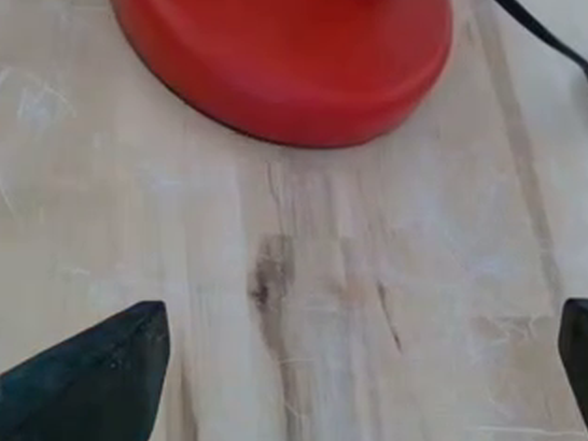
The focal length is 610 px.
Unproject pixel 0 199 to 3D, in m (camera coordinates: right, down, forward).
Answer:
(-0.094, -0.007, 0.197)

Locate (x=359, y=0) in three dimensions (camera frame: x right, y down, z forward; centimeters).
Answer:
(2.8, -9.3, 25.8)

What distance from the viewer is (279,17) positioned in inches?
9.40

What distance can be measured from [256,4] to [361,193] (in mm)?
85

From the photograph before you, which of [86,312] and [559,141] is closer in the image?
[86,312]

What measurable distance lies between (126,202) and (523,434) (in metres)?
0.17

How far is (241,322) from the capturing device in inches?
7.99

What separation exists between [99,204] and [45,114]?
39 mm

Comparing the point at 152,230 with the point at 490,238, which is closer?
the point at 152,230

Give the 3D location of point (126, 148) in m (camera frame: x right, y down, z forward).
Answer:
(-0.060, -0.026, 0.218)

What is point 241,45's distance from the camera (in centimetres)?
22.8

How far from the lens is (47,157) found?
0.21 meters

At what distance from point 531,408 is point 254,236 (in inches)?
4.85

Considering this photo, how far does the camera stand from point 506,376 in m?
0.23

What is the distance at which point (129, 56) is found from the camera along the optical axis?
0.24 metres

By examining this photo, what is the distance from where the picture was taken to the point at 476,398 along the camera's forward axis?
0.22 meters

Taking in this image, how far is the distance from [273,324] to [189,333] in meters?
0.03

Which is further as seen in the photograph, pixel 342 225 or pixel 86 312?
pixel 342 225

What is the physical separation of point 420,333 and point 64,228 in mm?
130

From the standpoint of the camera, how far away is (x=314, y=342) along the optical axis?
208mm

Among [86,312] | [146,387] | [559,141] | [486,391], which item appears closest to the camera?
[146,387]

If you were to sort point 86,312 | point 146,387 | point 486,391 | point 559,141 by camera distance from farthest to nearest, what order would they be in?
point 559,141 > point 486,391 > point 86,312 > point 146,387

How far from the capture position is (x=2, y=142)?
205 mm
